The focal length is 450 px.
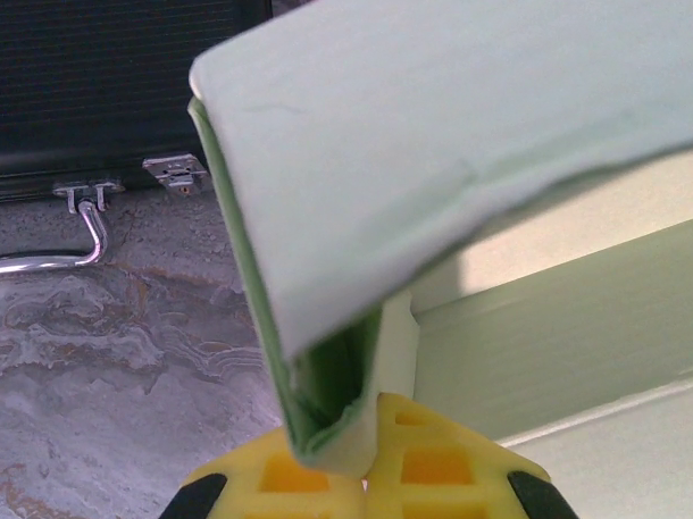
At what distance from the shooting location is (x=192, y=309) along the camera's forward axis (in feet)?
0.823

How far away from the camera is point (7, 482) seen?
0.762 feet

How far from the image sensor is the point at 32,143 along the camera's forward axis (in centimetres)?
20.6

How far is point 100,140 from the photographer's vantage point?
0.206m

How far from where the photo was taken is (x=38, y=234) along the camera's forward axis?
261 millimetres

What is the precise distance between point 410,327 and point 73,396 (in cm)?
20.7

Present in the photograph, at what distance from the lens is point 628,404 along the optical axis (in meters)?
0.127

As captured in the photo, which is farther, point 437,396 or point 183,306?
point 183,306

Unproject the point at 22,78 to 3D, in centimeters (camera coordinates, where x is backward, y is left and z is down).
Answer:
(-21.0, 15.2, -8.4)

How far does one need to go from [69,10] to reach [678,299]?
284mm

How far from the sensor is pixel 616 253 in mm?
139

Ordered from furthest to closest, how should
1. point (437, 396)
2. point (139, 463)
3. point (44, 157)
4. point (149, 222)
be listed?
point (149, 222), point (139, 463), point (44, 157), point (437, 396)

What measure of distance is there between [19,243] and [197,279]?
106 mm

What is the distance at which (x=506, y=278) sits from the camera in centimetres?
14.0

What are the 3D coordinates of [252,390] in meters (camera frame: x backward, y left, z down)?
(-0.241, 0.050, 0.070)

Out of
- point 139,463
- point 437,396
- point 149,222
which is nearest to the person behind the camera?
point 437,396

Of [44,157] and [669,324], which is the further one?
[44,157]

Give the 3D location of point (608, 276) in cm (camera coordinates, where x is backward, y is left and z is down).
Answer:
(-13.8, -8.3, 0.5)

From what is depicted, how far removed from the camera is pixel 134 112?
20.6cm

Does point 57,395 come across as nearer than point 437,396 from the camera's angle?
No

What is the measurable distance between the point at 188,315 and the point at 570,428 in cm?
19.8

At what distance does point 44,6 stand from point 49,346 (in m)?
0.174

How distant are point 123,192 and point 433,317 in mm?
212
